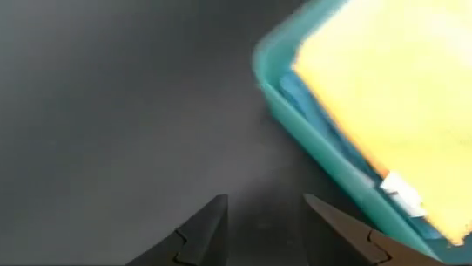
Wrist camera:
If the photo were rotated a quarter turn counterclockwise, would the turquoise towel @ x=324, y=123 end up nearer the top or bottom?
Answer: top
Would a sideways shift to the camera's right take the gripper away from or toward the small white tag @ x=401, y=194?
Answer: toward
